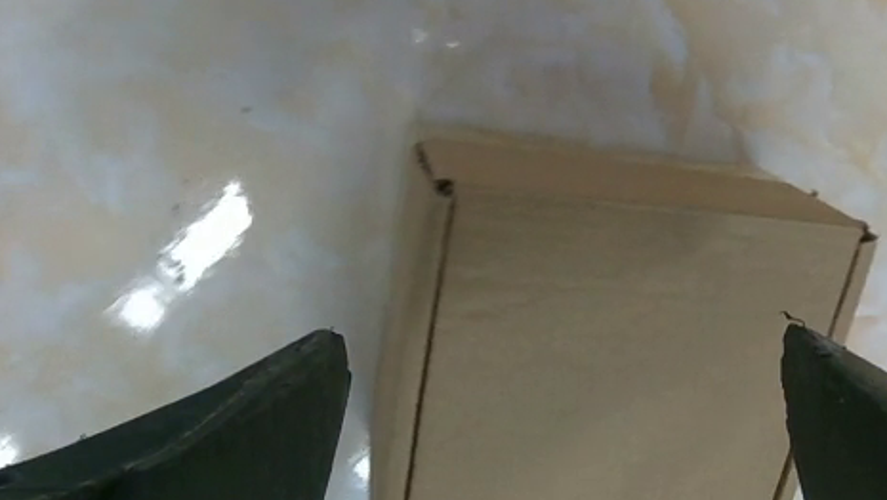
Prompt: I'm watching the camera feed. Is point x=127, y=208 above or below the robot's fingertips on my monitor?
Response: In the photo, point x=127, y=208 is above the robot's fingertips.

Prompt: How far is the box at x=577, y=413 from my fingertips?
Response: About 4 cm from the box.

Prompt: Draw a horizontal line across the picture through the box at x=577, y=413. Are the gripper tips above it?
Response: Yes.

